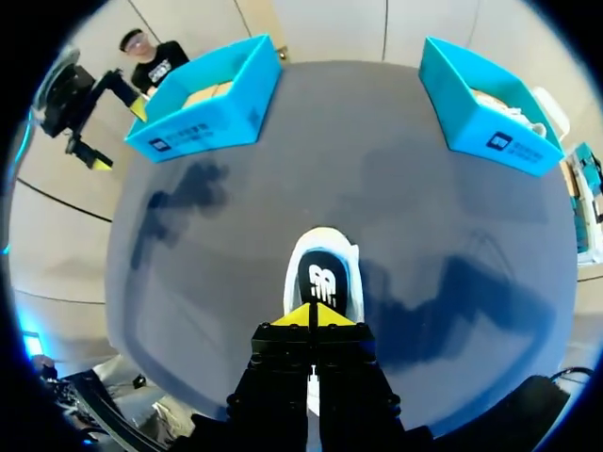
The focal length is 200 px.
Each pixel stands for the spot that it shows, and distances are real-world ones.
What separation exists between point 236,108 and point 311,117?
0.532ft

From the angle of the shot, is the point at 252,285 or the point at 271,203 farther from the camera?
the point at 271,203

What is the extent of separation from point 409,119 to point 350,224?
27.8cm

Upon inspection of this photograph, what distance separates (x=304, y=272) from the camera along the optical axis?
22.0cm

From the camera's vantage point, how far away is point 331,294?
22.0 centimetres

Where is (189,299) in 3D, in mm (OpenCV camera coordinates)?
(-248, 136, 322)

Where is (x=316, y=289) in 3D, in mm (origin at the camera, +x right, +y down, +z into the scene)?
(2, 67, 223)

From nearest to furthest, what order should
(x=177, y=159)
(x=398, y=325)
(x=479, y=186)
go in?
(x=398, y=325), (x=479, y=186), (x=177, y=159)

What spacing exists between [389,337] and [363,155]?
1.036 feet

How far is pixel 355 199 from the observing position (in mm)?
322

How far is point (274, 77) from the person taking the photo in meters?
0.405

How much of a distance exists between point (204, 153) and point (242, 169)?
0.136 metres

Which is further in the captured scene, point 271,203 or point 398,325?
point 271,203

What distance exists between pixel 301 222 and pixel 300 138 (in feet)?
0.573

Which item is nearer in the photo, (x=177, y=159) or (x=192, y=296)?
(x=192, y=296)

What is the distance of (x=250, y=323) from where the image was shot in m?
0.298

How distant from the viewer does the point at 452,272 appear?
0.271 metres

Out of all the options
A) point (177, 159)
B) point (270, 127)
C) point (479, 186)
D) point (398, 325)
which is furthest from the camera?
point (177, 159)

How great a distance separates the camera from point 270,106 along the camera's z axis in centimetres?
40.0

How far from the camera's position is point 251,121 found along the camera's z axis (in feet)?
1.107

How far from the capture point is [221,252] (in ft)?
1.093

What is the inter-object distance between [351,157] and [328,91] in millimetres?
209

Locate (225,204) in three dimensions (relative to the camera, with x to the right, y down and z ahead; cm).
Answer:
(-17.1, -5.2, 35.4)
